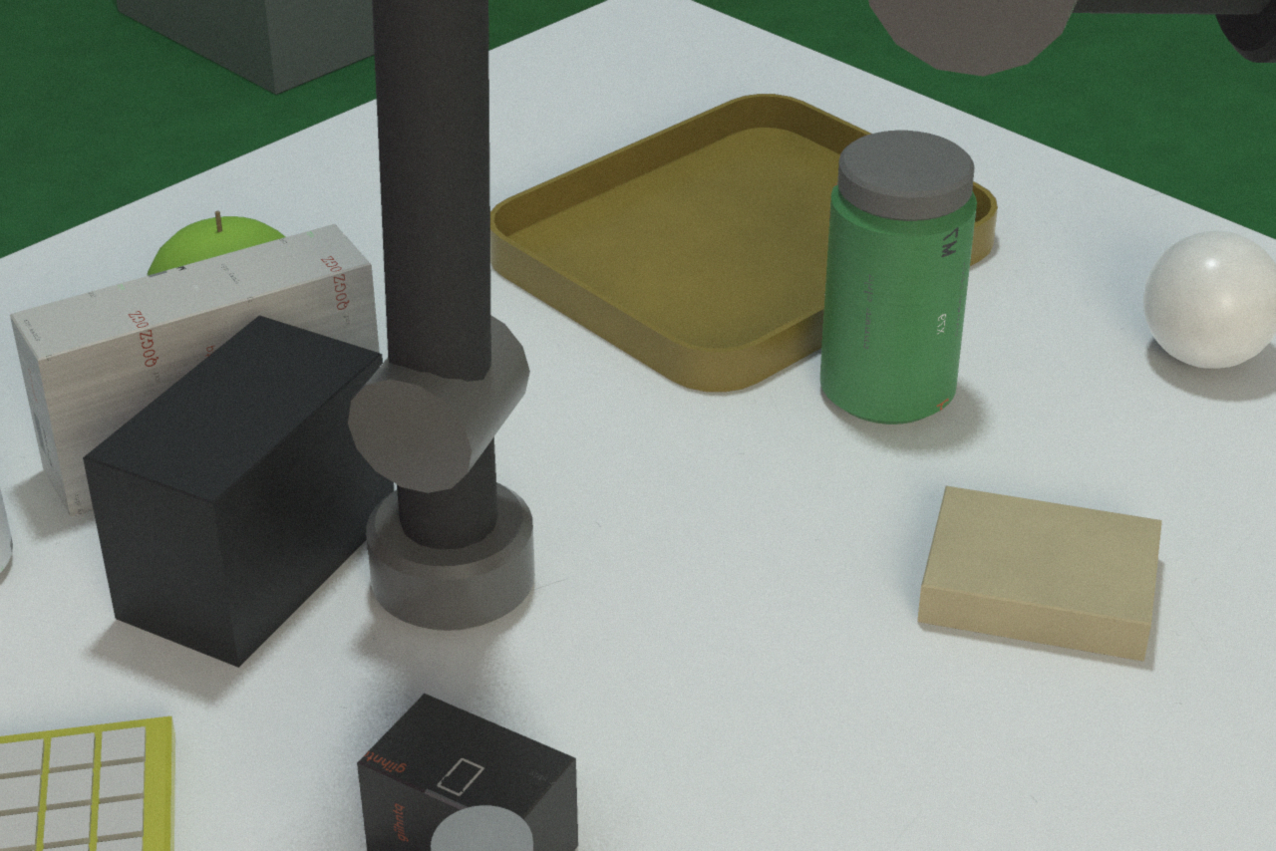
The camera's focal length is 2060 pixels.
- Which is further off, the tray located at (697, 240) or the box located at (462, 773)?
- The tray.
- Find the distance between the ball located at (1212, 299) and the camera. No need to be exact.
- 970 millimeters.
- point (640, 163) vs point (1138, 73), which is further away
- Point (1138, 73).
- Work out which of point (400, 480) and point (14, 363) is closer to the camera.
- Point (400, 480).
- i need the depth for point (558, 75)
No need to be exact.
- 1271 millimeters.
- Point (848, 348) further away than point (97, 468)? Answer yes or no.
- Yes.
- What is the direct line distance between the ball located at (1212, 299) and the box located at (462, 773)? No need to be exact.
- 450 millimeters.
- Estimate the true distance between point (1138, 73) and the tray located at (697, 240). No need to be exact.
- 1781 millimeters.
